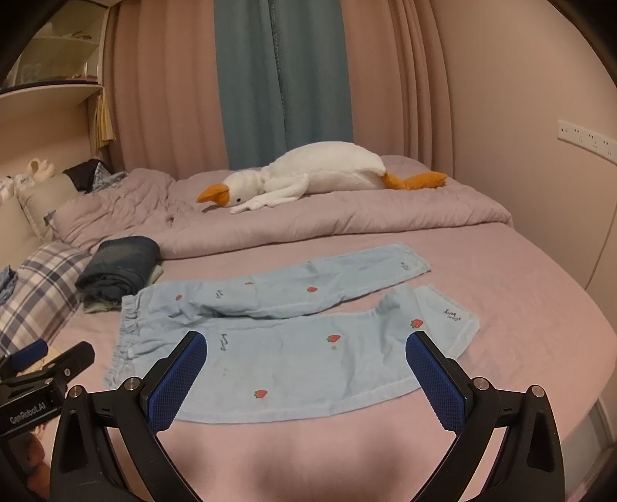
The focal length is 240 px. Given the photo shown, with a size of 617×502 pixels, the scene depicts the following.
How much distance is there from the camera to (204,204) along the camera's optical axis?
87.5 cm

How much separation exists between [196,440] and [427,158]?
1.698 m

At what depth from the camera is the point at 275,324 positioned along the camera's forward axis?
409 mm

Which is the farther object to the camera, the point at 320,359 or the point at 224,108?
the point at 224,108

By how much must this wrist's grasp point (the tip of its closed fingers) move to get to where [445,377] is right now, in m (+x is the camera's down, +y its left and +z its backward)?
(0.006, -0.050, 0.057)

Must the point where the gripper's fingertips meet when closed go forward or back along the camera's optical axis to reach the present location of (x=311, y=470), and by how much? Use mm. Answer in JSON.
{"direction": "forward", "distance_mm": 67}

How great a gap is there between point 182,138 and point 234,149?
357mm

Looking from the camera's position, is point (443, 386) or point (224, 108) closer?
point (443, 386)

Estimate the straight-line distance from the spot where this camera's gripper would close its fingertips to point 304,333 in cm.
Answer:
26.8

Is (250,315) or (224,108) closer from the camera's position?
(250,315)

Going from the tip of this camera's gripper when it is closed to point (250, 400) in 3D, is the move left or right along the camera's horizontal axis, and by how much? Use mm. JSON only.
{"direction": "left", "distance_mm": 83}

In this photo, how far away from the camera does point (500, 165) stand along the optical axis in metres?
0.892

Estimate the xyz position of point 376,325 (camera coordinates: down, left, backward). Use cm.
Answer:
(10.0, -11.2, -38.4)

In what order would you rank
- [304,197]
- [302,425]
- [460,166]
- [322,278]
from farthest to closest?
[460,166], [304,197], [322,278], [302,425]

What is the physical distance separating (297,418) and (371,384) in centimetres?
10.9

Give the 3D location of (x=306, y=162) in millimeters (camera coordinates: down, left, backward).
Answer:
(-361, 12, -776)

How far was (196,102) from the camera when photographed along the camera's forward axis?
1061mm

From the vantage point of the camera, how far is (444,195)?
2.335ft

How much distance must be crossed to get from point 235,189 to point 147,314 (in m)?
0.562

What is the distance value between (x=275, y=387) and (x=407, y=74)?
64.20 inches

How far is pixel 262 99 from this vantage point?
3.593 ft

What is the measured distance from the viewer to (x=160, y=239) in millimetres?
623

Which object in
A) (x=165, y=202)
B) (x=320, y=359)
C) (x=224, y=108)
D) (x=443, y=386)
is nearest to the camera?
(x=443, y=386)

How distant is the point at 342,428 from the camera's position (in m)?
0.242

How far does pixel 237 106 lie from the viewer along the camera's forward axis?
1.103 meters

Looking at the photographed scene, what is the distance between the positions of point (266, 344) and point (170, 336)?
0.199m

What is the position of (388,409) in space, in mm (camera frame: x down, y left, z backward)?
(183, -100, -255)
